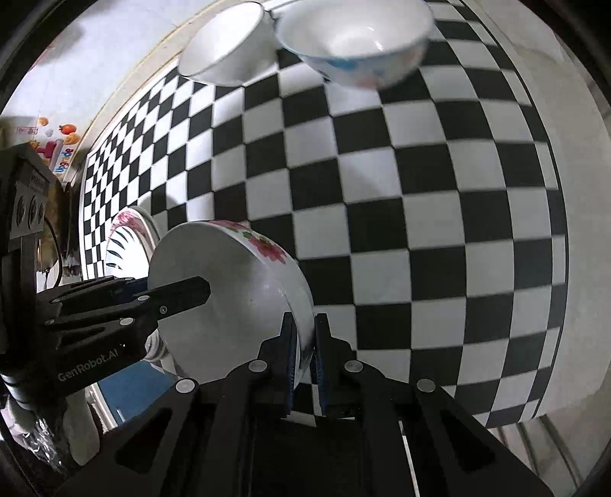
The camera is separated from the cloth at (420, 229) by 150 mm.
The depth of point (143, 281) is 139 mm.
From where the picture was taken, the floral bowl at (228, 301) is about 159 mm away.
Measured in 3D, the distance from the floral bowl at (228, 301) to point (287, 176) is 110 mm.
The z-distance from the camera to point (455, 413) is 46 mm.
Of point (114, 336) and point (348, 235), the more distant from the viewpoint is point (348, 235).
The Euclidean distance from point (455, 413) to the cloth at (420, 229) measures 129 mm.
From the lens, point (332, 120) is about 168 mm away.
